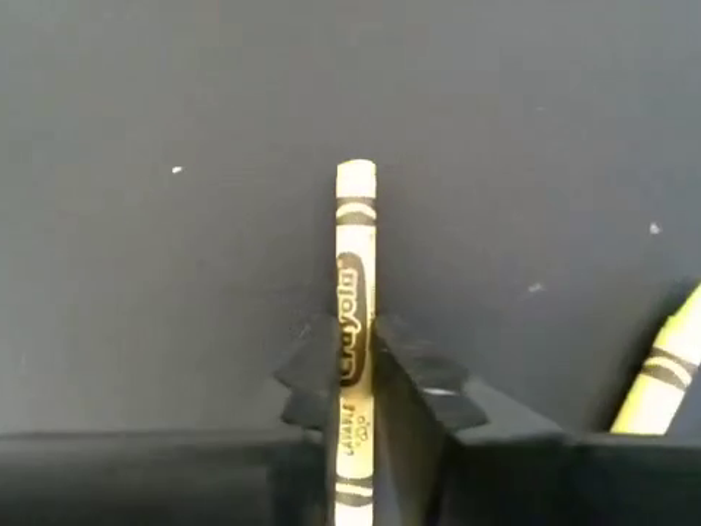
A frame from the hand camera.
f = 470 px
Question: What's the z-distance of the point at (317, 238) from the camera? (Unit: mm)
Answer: 106

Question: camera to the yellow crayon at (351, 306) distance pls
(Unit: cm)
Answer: 9.9

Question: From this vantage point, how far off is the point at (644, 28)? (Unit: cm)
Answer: 10.5

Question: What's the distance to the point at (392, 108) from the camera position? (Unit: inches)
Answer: 4.1

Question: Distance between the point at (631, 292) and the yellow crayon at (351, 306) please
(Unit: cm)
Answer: 6.0

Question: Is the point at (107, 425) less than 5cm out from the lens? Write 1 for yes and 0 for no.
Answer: 0

